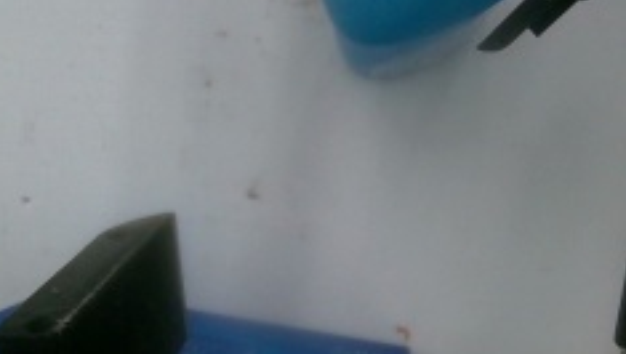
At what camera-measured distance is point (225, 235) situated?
0.39 metres

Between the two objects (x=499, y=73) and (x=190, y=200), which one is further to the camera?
(x=190, y=200)

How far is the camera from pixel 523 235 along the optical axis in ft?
1.20

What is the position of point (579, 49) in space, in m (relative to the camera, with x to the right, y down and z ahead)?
(0.164, -0.078, 0.354)

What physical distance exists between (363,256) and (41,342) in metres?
0.32

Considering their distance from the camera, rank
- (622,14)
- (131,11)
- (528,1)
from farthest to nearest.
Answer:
(131,11) > (622,14) > (528,1)

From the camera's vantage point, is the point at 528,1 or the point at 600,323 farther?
the point at 600,323

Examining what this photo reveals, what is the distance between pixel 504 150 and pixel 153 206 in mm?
232

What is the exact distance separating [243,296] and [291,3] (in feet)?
0.63

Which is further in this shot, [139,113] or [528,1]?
[139,113]

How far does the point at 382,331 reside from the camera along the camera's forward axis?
0.38 metres

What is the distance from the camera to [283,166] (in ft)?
1.25

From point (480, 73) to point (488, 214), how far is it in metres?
0.09

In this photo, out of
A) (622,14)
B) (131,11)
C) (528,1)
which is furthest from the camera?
(131,11)

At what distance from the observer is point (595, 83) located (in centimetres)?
35.5

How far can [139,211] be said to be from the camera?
1.289 ft

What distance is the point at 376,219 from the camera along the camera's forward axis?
0.38 m

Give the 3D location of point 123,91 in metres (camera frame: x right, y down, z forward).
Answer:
(-0.122, -0.054, 0.387)

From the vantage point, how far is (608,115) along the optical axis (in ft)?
1.17

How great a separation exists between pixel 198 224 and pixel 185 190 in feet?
0.08

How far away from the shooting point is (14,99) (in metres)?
0.40

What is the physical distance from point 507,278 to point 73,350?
1.117 ft

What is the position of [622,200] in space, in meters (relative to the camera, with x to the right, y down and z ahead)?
(0.197, 0.015, 0.358)
